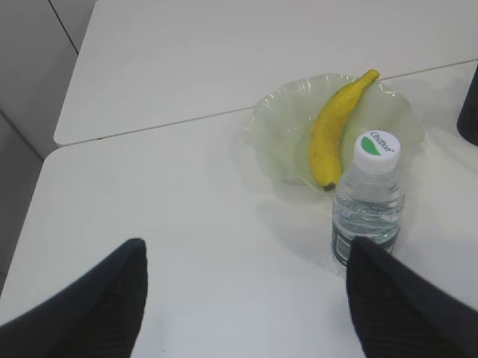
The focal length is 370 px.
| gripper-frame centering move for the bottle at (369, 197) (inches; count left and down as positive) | (-4, 2) |
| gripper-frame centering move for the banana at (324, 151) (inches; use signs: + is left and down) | (-4, 3) |
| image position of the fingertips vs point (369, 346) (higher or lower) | higher |
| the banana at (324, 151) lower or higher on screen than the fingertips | higher |
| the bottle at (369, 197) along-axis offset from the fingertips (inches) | 7 |
